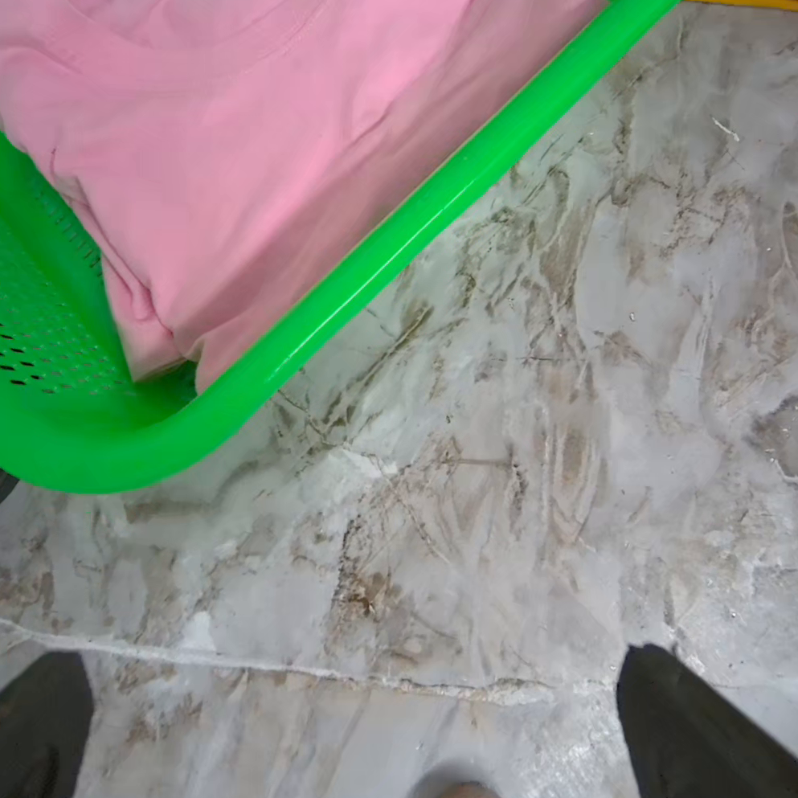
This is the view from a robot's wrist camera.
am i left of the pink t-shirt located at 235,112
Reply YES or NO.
NO
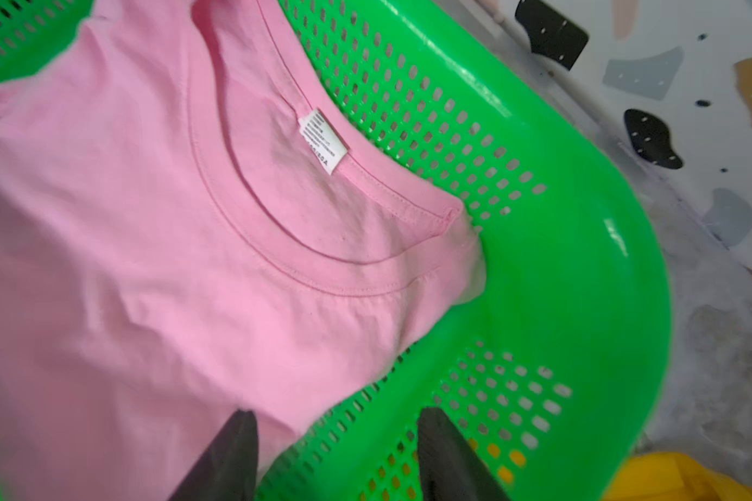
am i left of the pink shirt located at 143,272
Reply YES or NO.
NO
